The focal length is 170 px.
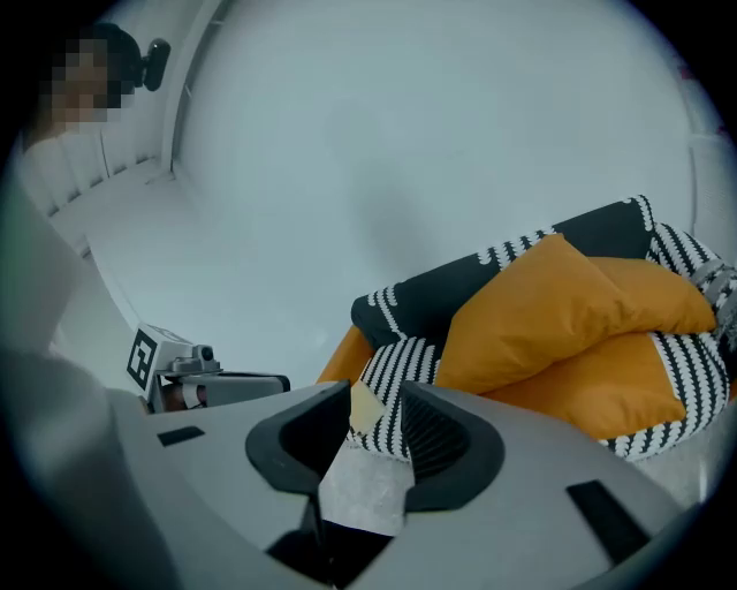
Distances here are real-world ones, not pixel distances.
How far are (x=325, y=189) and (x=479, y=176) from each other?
654 mm

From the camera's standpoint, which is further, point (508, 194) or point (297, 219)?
point (297, 219)

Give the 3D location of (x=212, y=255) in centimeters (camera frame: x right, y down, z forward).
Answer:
(-131.8, -33.9, 114.0)

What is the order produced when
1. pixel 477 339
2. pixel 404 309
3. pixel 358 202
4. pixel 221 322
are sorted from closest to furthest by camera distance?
pixel 477 339 → pixel 358 202 → pixel 404 309 → pixel 221 322

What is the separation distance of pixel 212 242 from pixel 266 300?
705 millimetres

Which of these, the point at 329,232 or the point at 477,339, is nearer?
the point at 477,339

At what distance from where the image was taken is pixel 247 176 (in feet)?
2.74

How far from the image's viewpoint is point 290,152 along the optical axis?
0.67 m

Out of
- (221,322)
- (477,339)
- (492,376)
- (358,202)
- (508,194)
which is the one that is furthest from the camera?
(221,322)

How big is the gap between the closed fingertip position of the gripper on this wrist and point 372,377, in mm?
854

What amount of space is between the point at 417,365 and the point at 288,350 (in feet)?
3.83

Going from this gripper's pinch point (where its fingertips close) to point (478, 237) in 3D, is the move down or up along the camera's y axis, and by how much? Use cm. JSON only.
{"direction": "up", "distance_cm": 28.3}

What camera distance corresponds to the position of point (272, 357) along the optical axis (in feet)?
4.32

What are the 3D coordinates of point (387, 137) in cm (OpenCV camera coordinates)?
(6.3, -59.0, 51.6)

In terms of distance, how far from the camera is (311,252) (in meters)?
1.01

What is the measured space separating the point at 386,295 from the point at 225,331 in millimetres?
1273

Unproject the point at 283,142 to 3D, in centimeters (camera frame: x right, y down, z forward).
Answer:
(-42.7, -75.8, 64.0)

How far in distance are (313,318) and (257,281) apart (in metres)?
0.58

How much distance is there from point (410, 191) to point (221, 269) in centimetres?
152.0

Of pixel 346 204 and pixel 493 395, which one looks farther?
pixel 346 204

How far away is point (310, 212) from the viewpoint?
843 millimetres

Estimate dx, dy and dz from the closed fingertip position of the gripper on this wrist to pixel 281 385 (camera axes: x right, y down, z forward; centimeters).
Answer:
(-7.8, 3.3, 3.9)

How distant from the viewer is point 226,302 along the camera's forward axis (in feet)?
3.84

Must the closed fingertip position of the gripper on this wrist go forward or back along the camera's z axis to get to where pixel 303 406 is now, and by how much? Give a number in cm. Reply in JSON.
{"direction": "back", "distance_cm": 3.6}

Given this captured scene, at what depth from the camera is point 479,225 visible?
22.75 inches

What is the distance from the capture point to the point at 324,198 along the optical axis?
76.7 centimetres

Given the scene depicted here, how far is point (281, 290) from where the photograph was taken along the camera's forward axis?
4.383 ft
